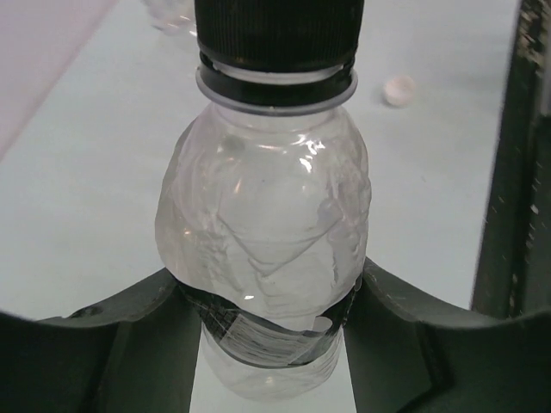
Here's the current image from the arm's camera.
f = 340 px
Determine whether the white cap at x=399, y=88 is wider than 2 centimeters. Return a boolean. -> true
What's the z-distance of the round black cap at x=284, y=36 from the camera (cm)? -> approx. 5.6 centimeters
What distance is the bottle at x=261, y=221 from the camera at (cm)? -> approx. 7.4 centimeters
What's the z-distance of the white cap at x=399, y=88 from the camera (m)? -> approx. 0.369 meters
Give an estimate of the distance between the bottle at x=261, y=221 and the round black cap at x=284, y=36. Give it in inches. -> approx. 1.5 inches
